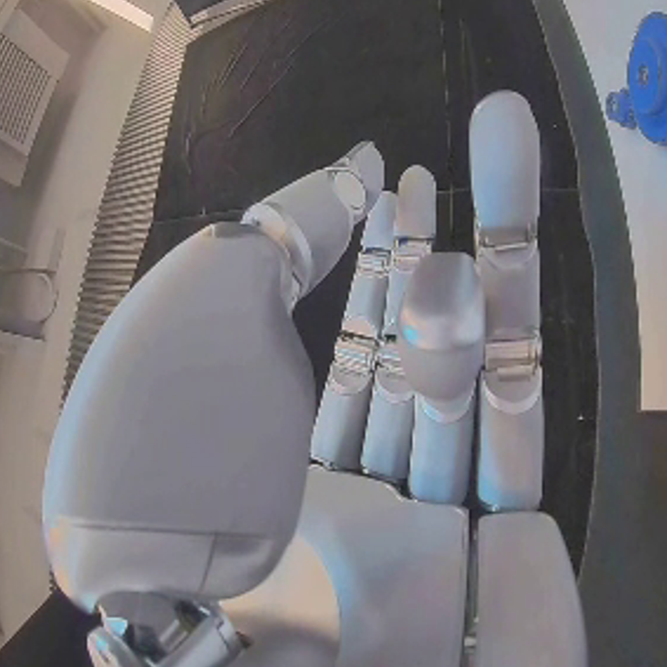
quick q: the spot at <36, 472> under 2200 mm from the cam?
Yep
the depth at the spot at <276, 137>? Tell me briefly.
It's 846 mm away.
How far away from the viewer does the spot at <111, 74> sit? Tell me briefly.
About 1283 mm from the camera.
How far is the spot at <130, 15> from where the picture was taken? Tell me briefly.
That's 1172 mm.
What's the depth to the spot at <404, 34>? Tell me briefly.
The depth is 773 mm.
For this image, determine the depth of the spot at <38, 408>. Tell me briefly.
Close to 1271 mm.
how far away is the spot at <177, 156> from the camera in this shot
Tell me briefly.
Close to 961 mm.
